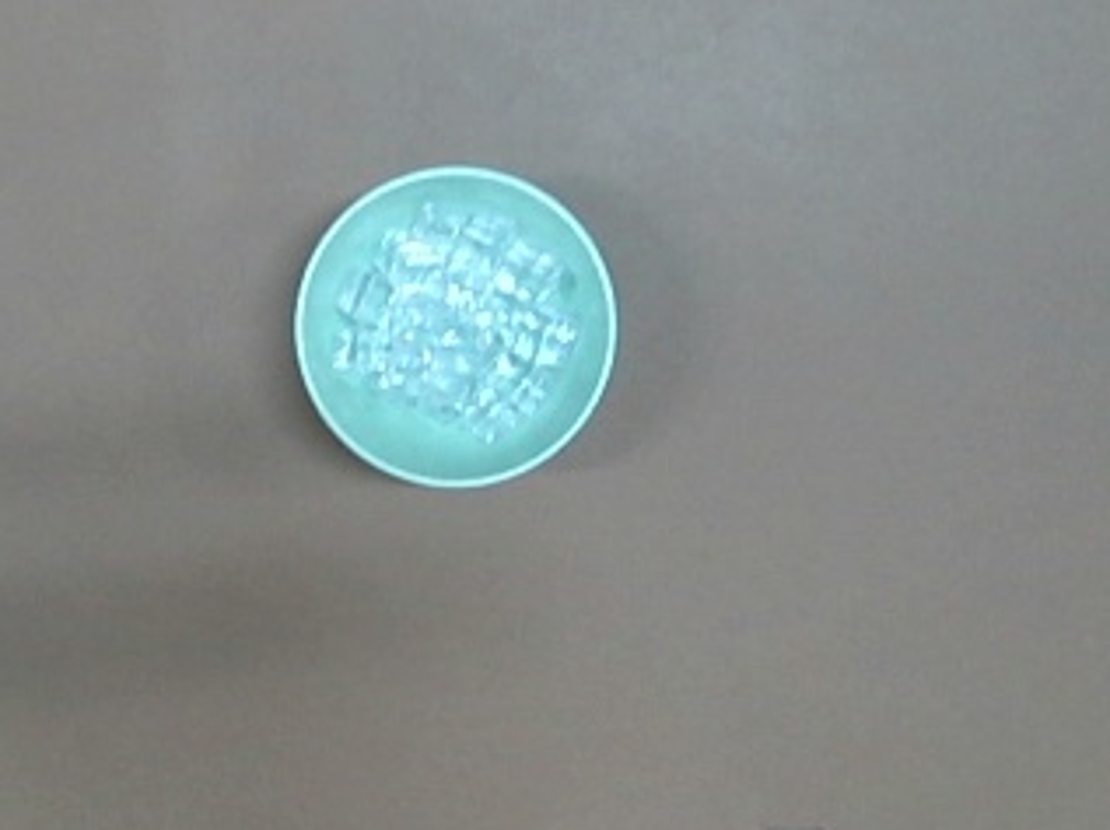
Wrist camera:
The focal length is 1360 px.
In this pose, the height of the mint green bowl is 3.7 centimetres.
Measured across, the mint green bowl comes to 13.6 centimetres.
